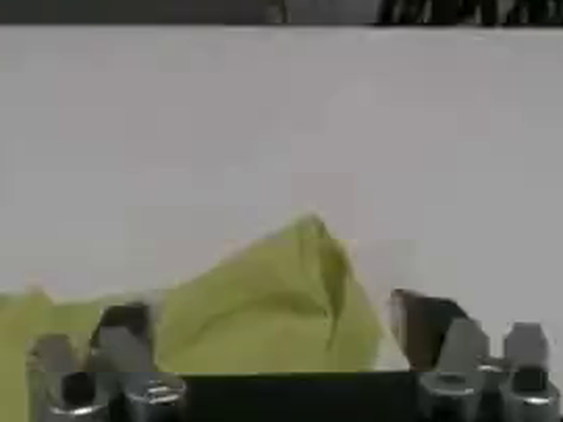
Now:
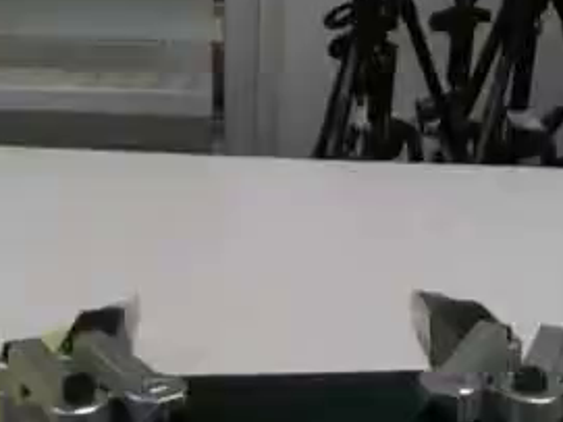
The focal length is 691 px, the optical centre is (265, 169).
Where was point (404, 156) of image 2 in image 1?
[477, 19]
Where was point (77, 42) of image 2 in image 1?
out of view
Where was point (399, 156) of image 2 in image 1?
[472, 19]
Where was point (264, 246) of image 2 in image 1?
[340, 129]
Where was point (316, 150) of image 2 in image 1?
[381, 15]
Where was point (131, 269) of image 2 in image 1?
[196, 159]
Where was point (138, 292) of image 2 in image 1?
[205, 185]
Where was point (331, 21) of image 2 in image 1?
out of view
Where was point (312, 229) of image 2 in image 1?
[392, 109]
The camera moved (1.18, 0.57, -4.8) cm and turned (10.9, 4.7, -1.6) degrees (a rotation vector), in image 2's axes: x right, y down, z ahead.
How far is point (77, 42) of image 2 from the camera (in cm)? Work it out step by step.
In image 1: out of view, so can't triangulate
Depth ≈ 147.4 cm
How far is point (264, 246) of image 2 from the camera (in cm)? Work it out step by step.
In image 1: (340, 129)
Lens distortion: small
Corrected for the turn = (340, 129) rotated by (-10.9, -4.7, 1.6) degrees = (282, 262)
Parallax in x = 282 - 264 = 18 px
Pixels from centre = 282 - 265 = 17 px
Depth = (focal length × move right - pixels from centre × move ahead) / parallax = (691 × 1.18 - 17 × (-4.8)) / 18 = (815.38 - (-81.6)) / 18 = 896.98 / 18 = 49.8 cm
